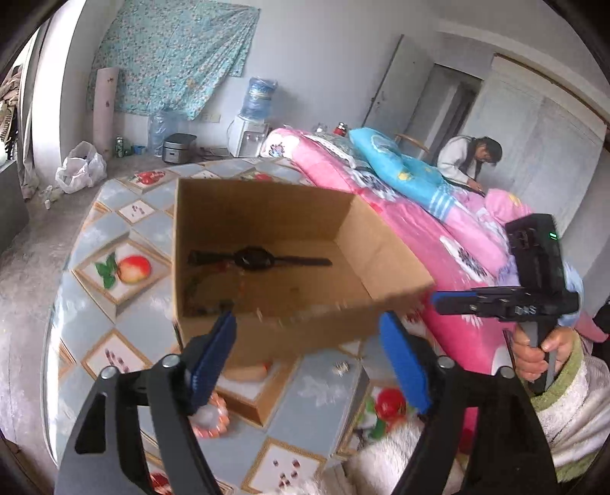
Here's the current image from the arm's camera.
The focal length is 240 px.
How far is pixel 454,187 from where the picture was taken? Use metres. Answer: 1.271
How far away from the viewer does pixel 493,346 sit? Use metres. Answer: 0.335
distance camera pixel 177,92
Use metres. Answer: 1.357
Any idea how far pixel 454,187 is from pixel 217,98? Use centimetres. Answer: 199.0
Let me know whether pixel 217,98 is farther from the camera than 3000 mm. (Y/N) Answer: N
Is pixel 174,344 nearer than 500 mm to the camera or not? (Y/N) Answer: Y
